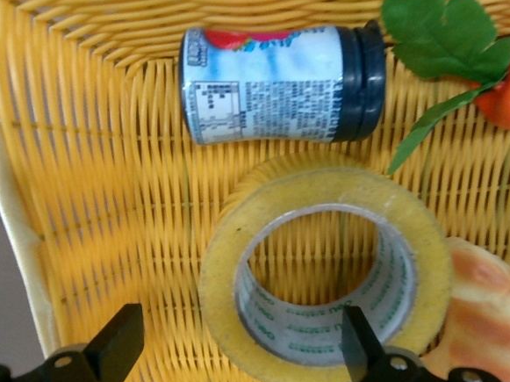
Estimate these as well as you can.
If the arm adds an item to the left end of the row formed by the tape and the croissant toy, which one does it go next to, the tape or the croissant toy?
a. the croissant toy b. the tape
b.
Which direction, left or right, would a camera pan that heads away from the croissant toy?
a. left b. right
a.
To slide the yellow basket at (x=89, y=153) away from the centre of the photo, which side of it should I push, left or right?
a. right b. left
a.
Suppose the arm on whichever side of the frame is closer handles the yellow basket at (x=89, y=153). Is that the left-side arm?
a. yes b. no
a.
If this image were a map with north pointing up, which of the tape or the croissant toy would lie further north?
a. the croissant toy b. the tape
b.
